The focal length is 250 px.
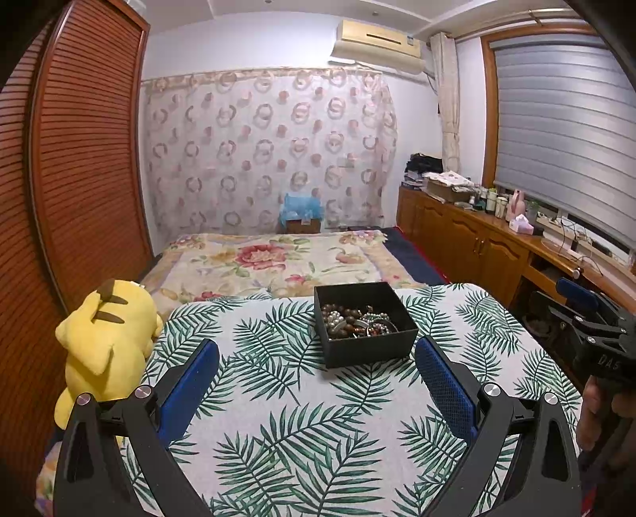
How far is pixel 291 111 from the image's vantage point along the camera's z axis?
5.760 feet

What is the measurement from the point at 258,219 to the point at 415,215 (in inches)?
55.83

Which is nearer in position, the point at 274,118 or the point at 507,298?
the point at 507,298

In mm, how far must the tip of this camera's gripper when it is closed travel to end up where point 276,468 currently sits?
182

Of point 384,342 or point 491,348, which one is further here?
point 491,348

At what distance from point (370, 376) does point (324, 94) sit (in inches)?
86.29

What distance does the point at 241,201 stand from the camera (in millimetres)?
2010

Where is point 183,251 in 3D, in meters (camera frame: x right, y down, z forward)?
(-0.733, -0.106, 1.191)

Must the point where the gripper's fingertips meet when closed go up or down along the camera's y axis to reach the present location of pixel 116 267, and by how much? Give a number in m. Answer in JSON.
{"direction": "up", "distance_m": 0.049}

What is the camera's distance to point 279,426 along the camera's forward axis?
0.234 metres

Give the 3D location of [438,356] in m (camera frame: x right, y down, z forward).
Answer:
(0.051, 0.036, 0.090)

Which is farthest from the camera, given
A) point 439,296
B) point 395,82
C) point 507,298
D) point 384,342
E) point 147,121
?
point 395,82

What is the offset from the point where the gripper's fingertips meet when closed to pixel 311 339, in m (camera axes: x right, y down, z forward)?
(-0.009, 0.071, 0.233)

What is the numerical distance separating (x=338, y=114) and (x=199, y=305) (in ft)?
6.713

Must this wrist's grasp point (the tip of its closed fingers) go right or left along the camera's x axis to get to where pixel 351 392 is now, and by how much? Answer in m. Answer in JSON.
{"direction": "right", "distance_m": 0.043}

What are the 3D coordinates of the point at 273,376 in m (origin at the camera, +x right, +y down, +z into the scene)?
(-0.059, 0.140, 0.300)

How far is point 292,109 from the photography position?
174.6cm

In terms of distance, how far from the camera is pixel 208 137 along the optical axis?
1690mm

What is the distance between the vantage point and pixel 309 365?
320 millimetres

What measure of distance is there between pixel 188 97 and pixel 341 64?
136.1cm

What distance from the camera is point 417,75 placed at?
1715mm

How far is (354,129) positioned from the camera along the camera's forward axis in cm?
190.4

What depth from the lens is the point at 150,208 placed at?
1810 mm

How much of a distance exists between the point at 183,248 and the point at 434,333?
129.2cm

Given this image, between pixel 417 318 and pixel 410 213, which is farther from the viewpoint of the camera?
pixel 410 213

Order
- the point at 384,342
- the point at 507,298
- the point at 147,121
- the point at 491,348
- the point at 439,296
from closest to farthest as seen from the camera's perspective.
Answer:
the point at 384,342 < the point at 491,348 < the point at 439,296 < the point at 507,298 < the point at 147,121

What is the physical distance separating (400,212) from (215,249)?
1.791m
